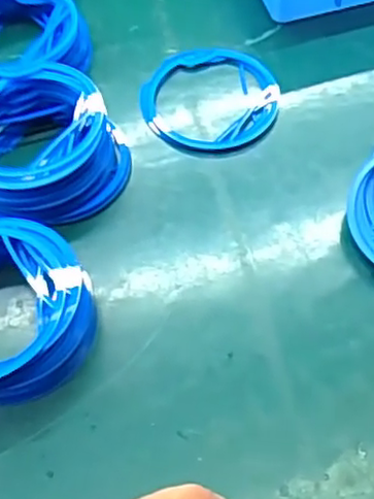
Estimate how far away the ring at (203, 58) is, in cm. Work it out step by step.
Endpoints: (139, 101), (279, 101)
Real size ~ 10.1 cm
Size in the image = 279 - 139 = 140 px
Focal length ~ 660 px
Distance = focal length * real size / size in the image = 660 * 10.1 / 140 = 47.6 cm
